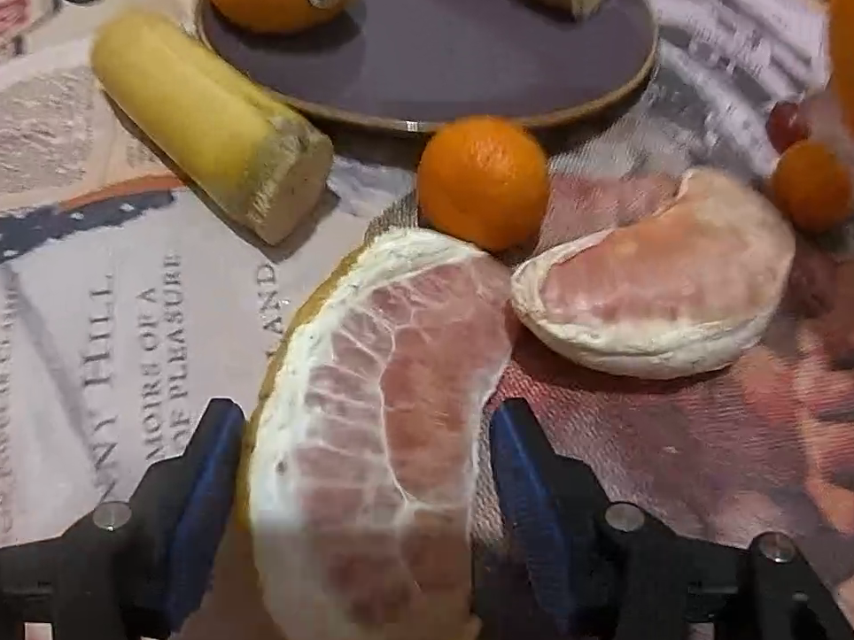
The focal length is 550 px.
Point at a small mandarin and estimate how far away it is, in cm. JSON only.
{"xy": [480, 181], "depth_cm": 13.4}
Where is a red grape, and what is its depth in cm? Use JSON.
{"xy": [788, 123], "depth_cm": 16.4}
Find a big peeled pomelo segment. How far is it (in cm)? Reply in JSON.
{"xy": [370, 456], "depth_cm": 10.1}
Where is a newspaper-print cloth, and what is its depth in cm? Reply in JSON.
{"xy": [15, 279], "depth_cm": 14.0}
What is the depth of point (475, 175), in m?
0.134
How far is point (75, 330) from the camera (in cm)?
13.4
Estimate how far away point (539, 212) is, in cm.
14.2
